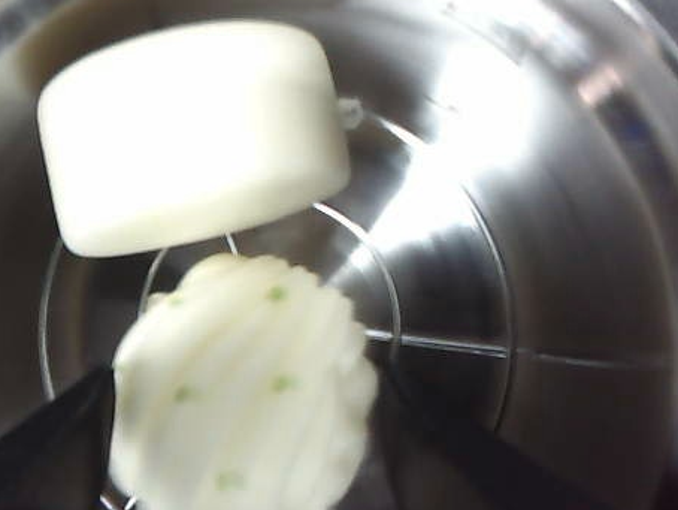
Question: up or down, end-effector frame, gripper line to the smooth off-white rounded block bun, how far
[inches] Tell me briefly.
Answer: Move 1.7 inches up.

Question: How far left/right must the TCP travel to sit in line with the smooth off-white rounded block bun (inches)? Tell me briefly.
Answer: About 0.4 inches to the left.

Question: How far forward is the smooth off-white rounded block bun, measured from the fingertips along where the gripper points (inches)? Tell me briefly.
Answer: 0.5 inches ahead.

